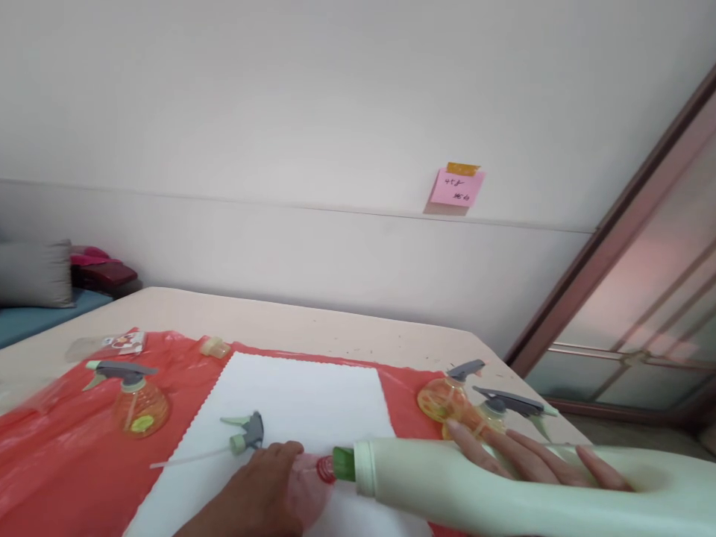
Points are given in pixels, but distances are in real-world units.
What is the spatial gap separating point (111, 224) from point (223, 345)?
33.41 inches

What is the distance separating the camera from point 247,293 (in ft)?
2.917

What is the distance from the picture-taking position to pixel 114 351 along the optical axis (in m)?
0.430

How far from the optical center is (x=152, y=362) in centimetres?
44.7

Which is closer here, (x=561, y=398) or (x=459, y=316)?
(x=459, y=316)

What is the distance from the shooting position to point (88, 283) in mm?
637

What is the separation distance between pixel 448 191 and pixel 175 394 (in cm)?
102.0

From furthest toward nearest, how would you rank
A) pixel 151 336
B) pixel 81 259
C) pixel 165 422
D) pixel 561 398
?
pixel 561 398 → pixel 81 259 → pixel 151 336 → pixel 165 422

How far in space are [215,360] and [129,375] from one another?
0.251 meters

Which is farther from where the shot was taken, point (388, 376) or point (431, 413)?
point (388, 376)

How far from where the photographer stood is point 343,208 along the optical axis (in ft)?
2.802

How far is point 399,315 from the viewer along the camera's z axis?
0.970m

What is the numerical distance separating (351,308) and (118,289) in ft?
3.005

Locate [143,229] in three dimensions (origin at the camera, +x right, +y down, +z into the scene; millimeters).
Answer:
(-857, -217, 761)

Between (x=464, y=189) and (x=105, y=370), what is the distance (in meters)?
1.042

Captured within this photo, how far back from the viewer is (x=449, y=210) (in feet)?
2.883

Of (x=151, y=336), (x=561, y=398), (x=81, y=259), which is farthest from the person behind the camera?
(x=561, y=398)

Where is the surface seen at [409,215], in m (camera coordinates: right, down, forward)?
(0.157, -0.237, 0.874)

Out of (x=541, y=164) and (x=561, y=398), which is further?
(x=561, y=398)

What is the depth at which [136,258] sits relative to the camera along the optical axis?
790 mm

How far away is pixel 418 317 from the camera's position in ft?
3.222

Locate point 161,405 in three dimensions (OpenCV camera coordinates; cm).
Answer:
(-32.8, 31.4, 32.4)

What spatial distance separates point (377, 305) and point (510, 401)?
0.535 metres
